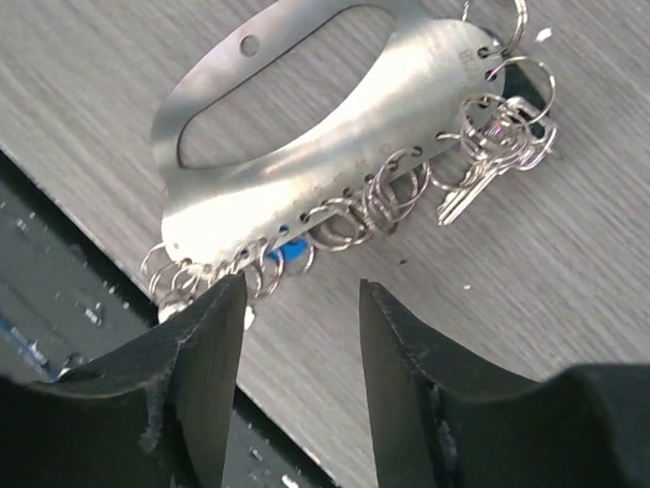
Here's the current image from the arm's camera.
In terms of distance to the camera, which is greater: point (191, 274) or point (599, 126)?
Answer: Point (191, 274)
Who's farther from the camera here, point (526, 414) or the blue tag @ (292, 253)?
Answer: The blue tag @ (292, 253)
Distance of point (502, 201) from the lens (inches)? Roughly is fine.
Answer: 7 inches
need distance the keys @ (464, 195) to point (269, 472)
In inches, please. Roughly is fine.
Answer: 6 inches
